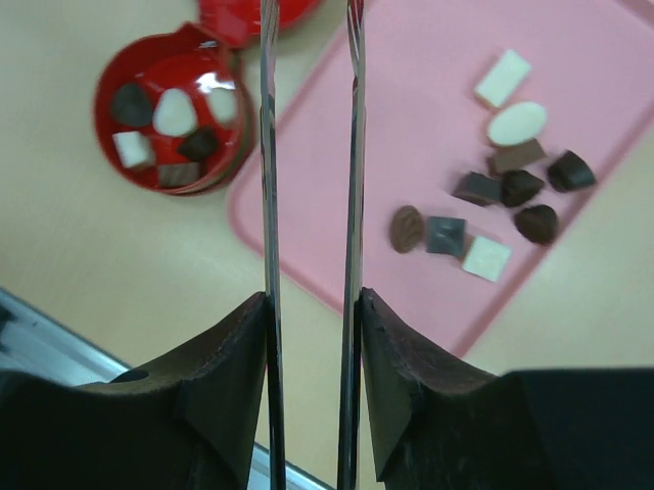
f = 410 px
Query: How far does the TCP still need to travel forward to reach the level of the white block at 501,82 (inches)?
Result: Estimated 7.4 in.
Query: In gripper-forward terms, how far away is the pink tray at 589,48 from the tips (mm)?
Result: 209 mm more.
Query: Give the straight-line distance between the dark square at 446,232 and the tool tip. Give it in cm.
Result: My estimate: 16.4 cm.
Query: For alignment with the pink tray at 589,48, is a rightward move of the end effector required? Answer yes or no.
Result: yes
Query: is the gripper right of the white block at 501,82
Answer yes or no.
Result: no
